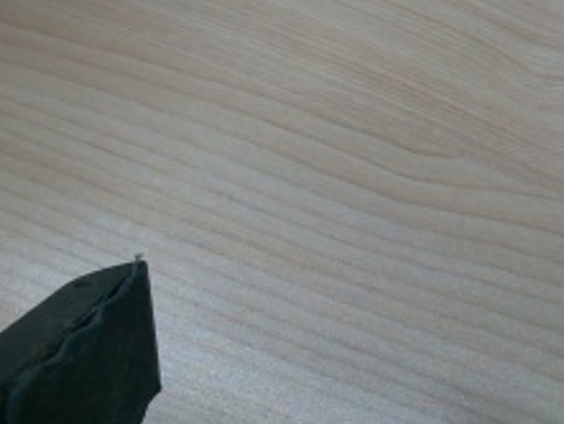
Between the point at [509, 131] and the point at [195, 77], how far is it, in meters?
0.10 meters
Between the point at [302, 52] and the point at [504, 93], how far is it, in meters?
0.07 meters
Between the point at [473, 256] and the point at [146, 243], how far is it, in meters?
0.09 meters
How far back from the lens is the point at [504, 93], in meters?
0.18 meters
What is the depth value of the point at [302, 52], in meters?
0.19 meters
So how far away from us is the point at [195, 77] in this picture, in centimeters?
18 centimeters
